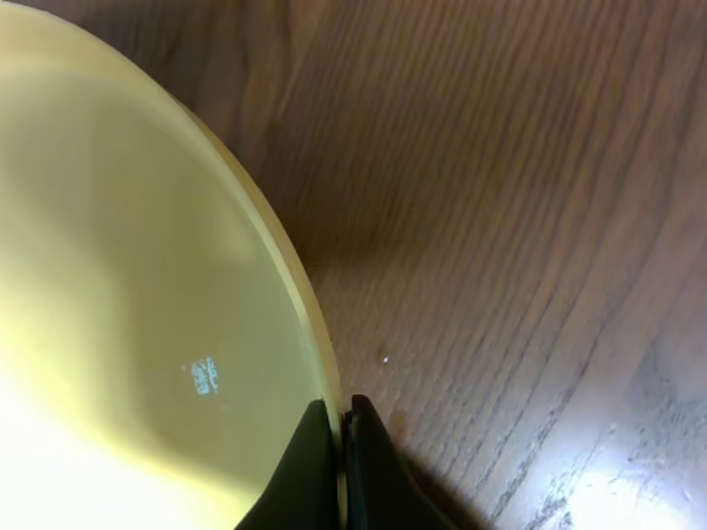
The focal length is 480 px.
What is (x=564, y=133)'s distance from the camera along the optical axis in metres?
0.20

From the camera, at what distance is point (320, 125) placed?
21.6cm

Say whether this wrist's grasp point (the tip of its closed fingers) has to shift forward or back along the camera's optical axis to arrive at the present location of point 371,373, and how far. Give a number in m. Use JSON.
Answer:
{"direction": "forward", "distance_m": 0.118}

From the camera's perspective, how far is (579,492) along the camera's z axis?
7.68 inches

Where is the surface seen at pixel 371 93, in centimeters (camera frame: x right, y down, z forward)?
(0.8, -7.6, 21.1)

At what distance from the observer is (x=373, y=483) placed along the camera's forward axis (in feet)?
0.20

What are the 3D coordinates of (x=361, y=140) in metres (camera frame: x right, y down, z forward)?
(0.003, -0.055, 0.212)

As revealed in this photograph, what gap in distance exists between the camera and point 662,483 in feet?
0.62

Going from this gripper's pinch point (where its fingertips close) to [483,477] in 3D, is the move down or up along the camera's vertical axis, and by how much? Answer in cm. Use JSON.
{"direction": "down", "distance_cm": 5.5}

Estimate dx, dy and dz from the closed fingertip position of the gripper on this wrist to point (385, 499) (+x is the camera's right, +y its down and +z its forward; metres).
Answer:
(0.009, -0.006, -0.036)

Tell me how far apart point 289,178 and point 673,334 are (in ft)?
0.55

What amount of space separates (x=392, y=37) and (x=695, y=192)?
5.32 inches

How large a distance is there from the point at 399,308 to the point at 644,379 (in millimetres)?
98

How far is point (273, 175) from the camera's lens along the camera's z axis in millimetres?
221

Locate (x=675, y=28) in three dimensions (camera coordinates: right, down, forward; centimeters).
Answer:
(12.2, -9.0, 18.7)

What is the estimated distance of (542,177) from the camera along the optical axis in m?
0.20

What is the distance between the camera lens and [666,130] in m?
0.19

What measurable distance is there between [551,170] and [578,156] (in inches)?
0.43

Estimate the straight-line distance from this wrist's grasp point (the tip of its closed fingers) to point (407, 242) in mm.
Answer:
126

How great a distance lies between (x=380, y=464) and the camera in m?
0.07

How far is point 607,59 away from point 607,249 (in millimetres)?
75

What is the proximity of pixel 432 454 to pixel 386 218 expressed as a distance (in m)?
0.10
